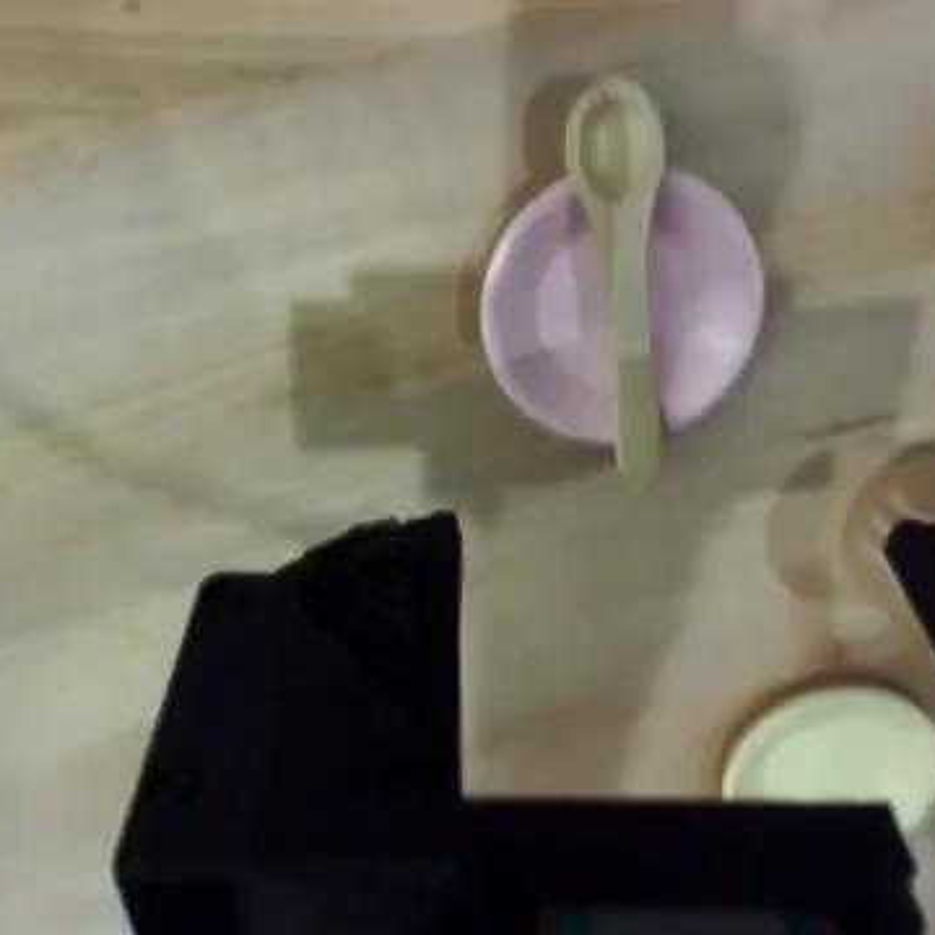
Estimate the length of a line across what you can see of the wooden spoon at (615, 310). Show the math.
Physical size ~ 10.3 cm
Edges: (615, 76), (615, 455)
Apparent size = 455 - 76 = 379 px
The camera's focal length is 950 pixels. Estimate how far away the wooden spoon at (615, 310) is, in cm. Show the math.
Depth = focal length * physical size / apparent size = 950 * 10.3 / 379 = 25.8 cm
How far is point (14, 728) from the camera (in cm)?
31.6
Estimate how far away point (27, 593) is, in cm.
29.7
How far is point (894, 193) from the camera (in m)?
0.268
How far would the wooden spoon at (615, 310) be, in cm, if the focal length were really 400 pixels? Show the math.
Depth = focal length * physical size / apparent size = 400 * 10.3 / 379 = 10.9 cm
